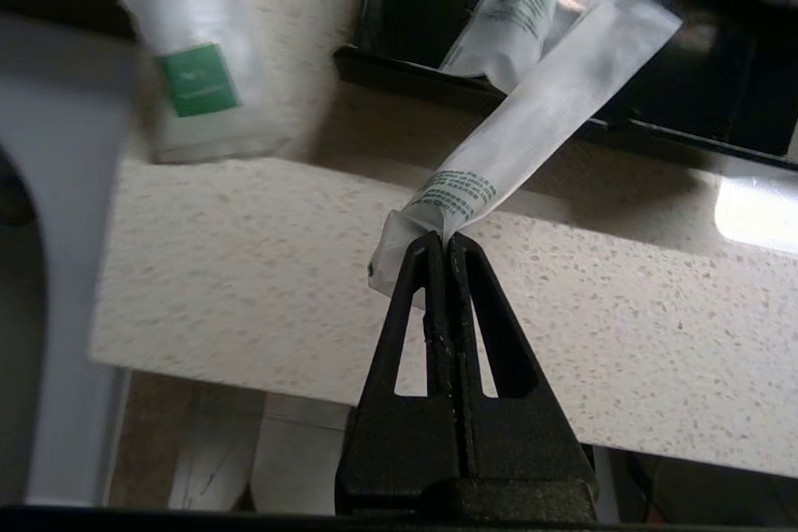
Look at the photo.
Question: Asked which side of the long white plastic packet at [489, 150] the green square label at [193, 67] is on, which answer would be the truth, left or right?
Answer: Left.

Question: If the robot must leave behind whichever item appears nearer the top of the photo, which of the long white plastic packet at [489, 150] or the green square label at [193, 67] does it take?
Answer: The long white plastic packet.

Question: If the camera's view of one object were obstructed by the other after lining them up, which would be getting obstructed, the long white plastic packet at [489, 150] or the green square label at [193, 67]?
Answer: The green square label.

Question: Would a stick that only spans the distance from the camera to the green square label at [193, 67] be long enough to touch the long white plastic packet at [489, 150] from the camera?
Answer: Yes.

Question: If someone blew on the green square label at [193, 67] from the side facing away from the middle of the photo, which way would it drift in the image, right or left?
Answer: Right.

